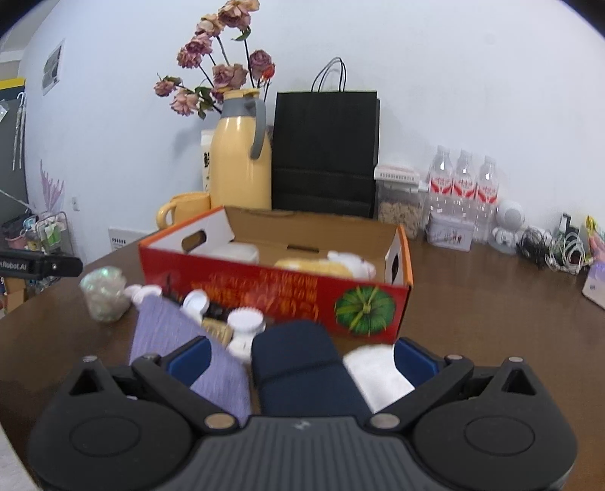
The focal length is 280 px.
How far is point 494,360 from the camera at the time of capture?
0.247 metres

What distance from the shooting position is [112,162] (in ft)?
3.273

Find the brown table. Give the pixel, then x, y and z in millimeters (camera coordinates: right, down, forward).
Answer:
(473, 310), at (237, 52, 339)

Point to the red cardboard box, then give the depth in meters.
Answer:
[272, 291], 0.287 meters

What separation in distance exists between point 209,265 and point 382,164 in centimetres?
56.2

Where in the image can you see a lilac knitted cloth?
[178,340]

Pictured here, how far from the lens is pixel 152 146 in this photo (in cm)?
89.6

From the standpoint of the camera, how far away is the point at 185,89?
0.545 metres

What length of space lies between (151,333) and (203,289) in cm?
13.2

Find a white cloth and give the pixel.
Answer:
(378, 374)

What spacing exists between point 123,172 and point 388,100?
1.082m

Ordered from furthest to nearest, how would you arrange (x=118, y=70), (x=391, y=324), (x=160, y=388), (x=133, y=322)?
1. (x=118, y=70)
2. (x=133, y=322)
3. (x=391, y=324)
4. (x=160, y=388)

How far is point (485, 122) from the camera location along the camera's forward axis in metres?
0.530

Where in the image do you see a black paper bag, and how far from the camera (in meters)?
(325, 151), 0.609 meters

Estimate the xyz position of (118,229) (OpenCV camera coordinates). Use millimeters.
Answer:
(-888, -210, 1133)

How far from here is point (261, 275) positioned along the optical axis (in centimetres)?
28.2

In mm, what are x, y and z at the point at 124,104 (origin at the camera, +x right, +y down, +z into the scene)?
(-759, -719, 857)

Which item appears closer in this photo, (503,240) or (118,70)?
(503,240)

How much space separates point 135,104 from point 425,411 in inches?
50.44

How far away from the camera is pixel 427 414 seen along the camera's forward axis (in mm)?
55

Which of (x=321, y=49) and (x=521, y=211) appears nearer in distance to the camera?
(x=521, y=211)

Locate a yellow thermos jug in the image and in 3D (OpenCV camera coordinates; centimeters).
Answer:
(240,162), at (-12.8, -22.5, 53.7)

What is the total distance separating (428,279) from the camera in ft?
1.396
